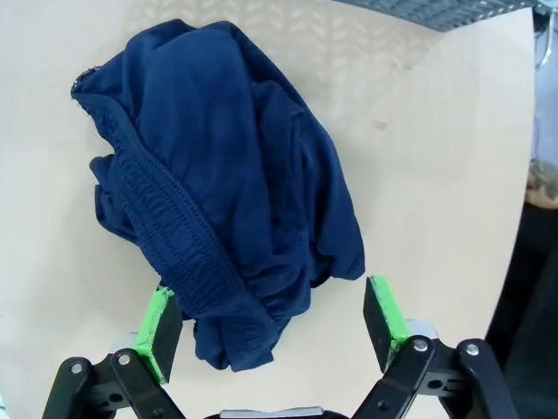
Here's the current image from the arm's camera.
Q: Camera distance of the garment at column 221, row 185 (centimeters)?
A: It's 16.0 cm away.
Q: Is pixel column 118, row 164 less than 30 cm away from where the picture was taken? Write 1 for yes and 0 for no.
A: 1
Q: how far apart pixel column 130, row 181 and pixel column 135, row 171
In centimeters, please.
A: They're about 0.6 cm apart.
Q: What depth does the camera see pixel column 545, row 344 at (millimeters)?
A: It's 303 mm away.
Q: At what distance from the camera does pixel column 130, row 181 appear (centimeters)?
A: Pixel column 130, row 181 sits about 16.6 cm away.
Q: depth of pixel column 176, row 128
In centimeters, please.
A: 16.1 cm, roughly.
